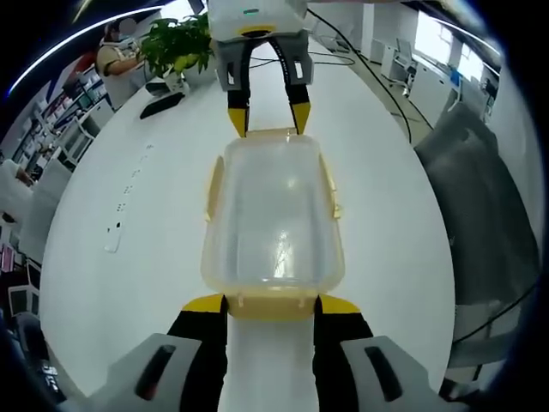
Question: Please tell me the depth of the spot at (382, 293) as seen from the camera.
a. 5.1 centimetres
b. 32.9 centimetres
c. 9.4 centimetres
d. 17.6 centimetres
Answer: d

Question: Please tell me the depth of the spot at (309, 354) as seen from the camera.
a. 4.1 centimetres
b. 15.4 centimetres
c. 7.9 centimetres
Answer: b

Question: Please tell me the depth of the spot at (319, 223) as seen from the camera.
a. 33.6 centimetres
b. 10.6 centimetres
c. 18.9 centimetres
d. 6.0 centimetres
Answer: c

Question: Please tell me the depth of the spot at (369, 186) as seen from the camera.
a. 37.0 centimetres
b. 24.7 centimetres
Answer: b

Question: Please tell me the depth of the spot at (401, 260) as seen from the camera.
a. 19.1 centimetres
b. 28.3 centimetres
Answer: a

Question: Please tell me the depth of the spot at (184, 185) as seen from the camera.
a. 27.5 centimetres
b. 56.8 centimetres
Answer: a

